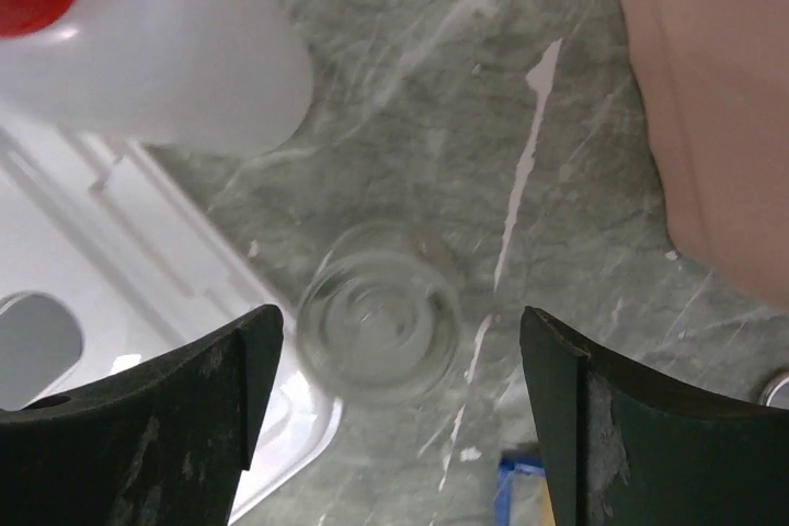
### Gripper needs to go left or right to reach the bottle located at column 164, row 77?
Left, as far as I can tell.

